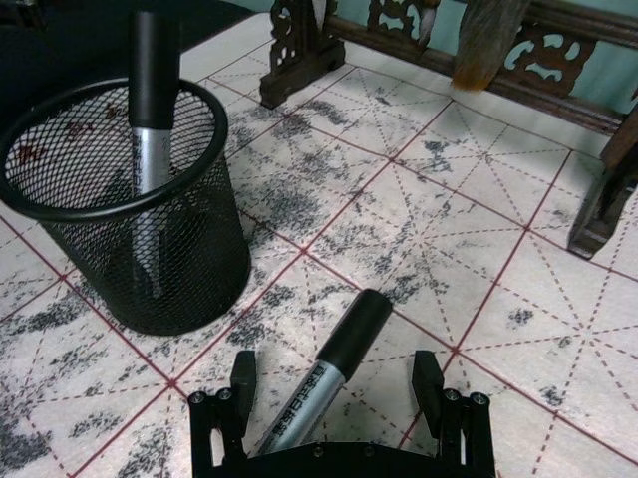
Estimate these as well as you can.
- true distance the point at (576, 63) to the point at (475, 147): 0.087 m
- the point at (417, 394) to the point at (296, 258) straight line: 0.109 m
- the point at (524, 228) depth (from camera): 0.247 m
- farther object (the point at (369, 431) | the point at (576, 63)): The point at (576, 63)
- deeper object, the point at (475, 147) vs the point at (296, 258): The point at (475, 147)
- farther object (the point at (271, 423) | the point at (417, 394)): The point at (271, 423)
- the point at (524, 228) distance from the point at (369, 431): 0.160 m
